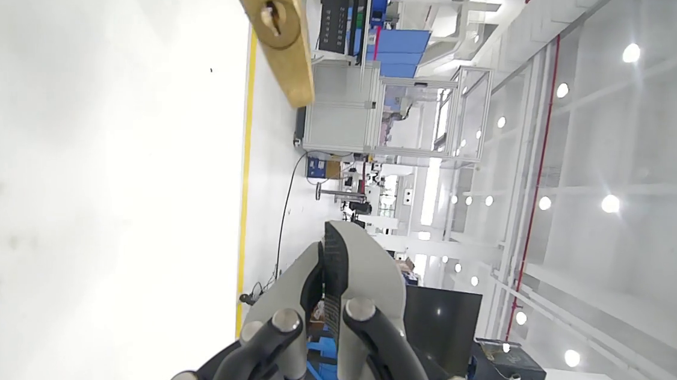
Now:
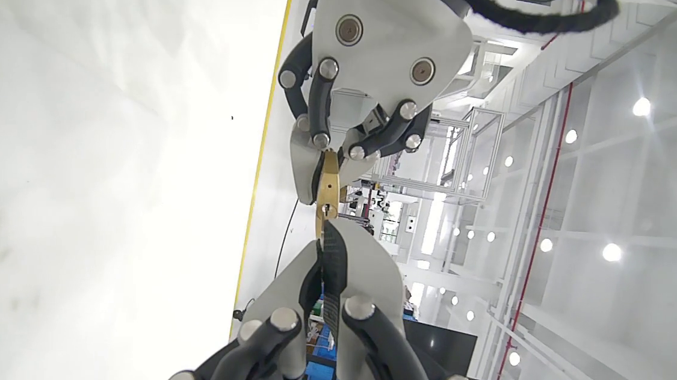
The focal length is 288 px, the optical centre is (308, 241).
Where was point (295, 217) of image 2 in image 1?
[291, 198]
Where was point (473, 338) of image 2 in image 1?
[479, 297]
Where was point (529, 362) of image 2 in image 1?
[536, 319]
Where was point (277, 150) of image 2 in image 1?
[265, 129]
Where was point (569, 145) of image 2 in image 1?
[561, 99]
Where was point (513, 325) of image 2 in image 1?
[517, 286]
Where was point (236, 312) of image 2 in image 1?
[243, 296]
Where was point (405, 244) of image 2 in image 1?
[404, 217]
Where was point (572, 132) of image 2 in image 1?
[563, 86]
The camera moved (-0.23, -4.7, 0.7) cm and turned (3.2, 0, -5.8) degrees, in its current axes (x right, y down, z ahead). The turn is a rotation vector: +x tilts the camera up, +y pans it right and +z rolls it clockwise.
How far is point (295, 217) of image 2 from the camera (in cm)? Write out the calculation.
In image 1: (291, 198)
Lens distortion: small
With the camera's turn undone = (291, 198) rotated by (-3.2, 0, 5.8) degrees = (295, 213)
Parallax in y = 213 − 217 = -4 px, too small to triangulate
Depth by eye ≈ 358.9 cm
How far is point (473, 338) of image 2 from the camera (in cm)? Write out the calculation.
In image 1: (479, 297)
Lens distortion: small
With the camera's turn undone = (479, 297) rotated by (-3.2, 0, 5.8) degrees = (474, 331)
Parallax in y = 331 − 338 = -7 px, too small to triangulate
Depth by eye ≈ 201.2 cm
